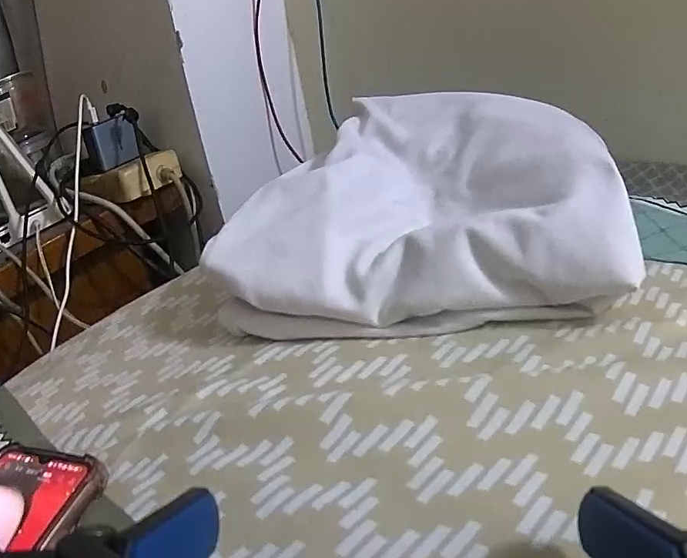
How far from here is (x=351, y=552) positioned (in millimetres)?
156

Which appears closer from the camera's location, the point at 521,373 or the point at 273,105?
the point at 521,373

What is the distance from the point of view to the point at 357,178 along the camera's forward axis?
304mm

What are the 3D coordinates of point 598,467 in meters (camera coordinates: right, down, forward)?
(0.080, 0.058, 0.161)

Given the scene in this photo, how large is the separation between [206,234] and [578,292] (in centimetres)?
45.5

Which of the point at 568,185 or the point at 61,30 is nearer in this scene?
the point at 568,185

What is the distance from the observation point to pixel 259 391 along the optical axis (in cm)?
24.3

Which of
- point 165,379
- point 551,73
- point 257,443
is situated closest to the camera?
point 257,443

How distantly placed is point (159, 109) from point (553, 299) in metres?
0.508

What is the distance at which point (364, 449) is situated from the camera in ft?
0.643

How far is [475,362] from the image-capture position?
8.99 inches

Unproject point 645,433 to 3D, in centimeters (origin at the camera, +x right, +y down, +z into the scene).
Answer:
(10.2, 5.0, 16.9)

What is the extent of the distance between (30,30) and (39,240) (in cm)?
44.6

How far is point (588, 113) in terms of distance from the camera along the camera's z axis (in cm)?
44.3

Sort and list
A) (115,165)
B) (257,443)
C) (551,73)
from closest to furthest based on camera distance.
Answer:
(257,443), (551,73), (115,165)

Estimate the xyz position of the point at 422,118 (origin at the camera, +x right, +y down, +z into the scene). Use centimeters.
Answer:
(4.7, -10.0, 34.3)

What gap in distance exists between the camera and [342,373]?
24.2 centimetres

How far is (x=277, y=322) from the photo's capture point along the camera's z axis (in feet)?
0.912

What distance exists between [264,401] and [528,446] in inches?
4.35

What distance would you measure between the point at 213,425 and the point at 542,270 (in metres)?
0.154

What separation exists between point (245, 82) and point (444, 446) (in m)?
0.517

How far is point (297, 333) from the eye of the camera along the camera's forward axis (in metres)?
0.273

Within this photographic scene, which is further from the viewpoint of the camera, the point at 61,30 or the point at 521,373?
the point at 61,30
